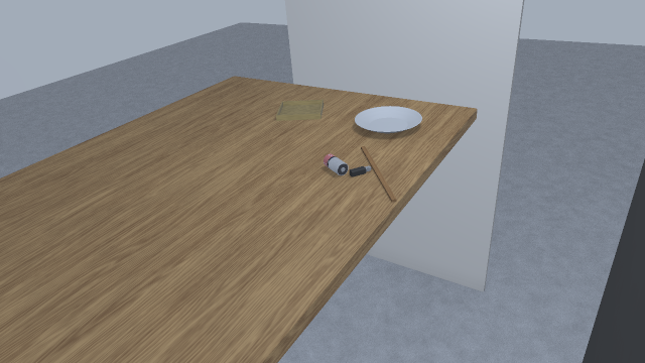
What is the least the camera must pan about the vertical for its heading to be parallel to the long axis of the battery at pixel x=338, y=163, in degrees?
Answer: 29°
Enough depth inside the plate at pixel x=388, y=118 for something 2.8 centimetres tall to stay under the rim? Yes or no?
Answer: no
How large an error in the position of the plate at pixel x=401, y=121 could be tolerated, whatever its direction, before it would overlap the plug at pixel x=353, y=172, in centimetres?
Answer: 13.9 centimetres
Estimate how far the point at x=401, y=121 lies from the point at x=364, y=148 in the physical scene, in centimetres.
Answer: 16.8 centimetres
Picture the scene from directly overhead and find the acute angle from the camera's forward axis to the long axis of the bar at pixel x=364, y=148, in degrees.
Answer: 8°
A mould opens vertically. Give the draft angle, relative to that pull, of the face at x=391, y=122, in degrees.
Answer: 89°
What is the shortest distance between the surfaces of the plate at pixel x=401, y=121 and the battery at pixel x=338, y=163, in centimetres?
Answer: 13.8 centimetres
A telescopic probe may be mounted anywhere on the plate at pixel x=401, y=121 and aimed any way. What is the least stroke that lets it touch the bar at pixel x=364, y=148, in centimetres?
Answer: 5.1 centimetres
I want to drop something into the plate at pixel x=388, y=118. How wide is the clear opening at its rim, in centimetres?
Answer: 14.9 centimetres
